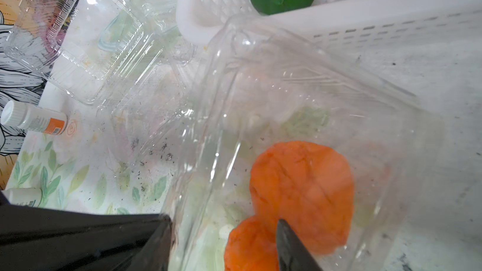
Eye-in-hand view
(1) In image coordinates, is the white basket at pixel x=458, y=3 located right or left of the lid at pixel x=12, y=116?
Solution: right
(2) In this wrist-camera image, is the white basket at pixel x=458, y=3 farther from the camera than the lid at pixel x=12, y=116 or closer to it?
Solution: closer
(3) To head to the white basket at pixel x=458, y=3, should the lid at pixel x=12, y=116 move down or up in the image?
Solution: up
